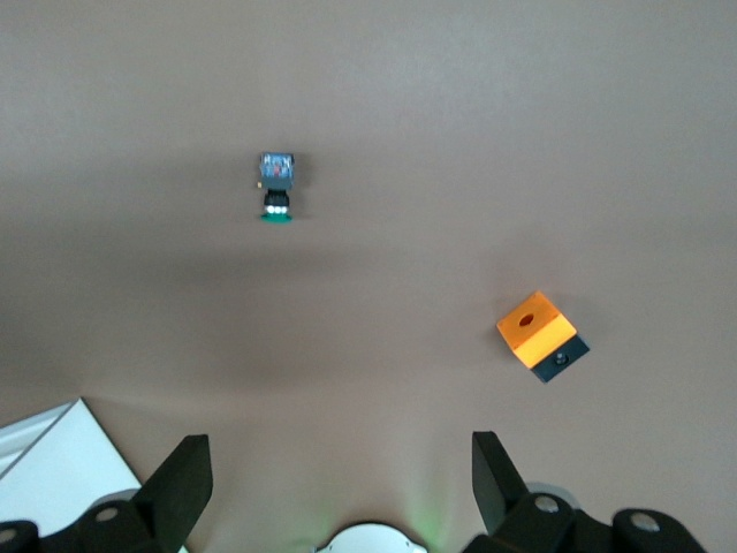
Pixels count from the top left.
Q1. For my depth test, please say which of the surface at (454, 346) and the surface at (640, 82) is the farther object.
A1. The surface at (454, 346)

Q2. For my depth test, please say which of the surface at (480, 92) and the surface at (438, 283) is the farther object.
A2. The surface at (438, 283)

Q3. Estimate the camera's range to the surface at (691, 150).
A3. 52.5 centimetres

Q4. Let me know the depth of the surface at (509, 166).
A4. 52.9 centimetres

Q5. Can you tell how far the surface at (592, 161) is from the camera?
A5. 52.8 centimetres

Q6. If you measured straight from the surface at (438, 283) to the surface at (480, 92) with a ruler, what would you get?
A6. 23.4 centimetres

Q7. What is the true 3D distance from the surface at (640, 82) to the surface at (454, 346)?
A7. 38.5 centimetres

